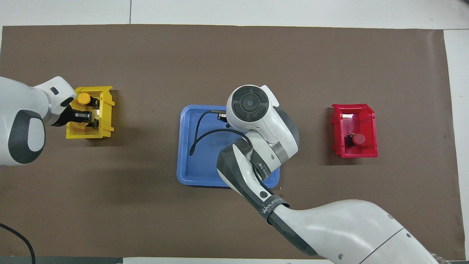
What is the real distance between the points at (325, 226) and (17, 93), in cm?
61.6
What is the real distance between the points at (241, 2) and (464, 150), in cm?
92.8
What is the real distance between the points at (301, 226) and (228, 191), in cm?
46.6
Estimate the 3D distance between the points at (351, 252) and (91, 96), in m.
0.84
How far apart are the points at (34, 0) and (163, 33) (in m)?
0.50
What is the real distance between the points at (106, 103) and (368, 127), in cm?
85.1
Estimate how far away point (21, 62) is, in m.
0.89
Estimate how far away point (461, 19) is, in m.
0.90
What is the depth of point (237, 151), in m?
0.49
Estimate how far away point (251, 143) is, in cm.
48.6
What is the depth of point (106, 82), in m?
0.88
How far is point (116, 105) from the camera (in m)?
0.86
